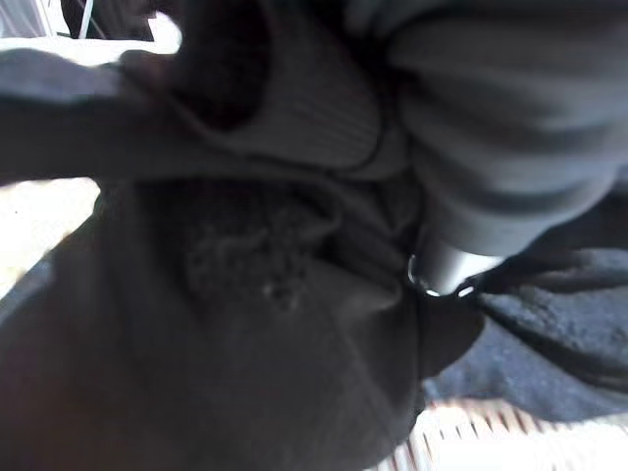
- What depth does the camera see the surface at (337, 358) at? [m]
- Depth: 0.09 m.
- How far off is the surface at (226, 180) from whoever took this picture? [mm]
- Close to 64 mm.
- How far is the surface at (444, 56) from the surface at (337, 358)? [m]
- Around 0.07 m.
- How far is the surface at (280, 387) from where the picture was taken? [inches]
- 3 in.
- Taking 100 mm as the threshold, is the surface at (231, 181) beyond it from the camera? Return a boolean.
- False
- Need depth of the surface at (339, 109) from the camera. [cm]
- The depth is 6 cm.
